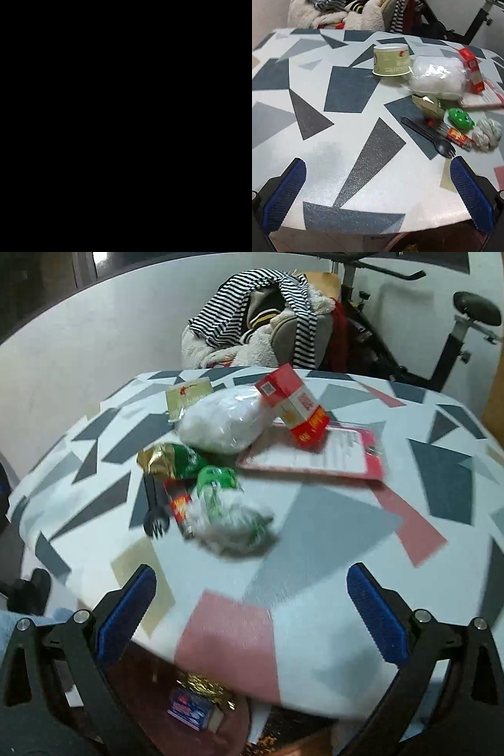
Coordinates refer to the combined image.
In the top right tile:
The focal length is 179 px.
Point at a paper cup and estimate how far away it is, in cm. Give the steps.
Pixel: (392, 60)
Opposite edges: (373, 60), (410, 60)
Apparent size = 410 − 373 = 37 px
Real size ≈ 7.3 cm
Depth = focal length × real size ÷ apparent size = 179 × 7.3 ÷ 37 = 35.3 cm
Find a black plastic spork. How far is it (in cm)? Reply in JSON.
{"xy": [429, 138], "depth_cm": 26.5}
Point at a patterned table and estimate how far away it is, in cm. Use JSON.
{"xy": [320, 93], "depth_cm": 31.9}
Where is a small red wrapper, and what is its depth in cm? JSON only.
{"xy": [458, 138], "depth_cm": 26.0}
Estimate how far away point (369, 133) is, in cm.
26.5
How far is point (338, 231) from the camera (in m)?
0.16
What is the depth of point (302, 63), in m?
0.39
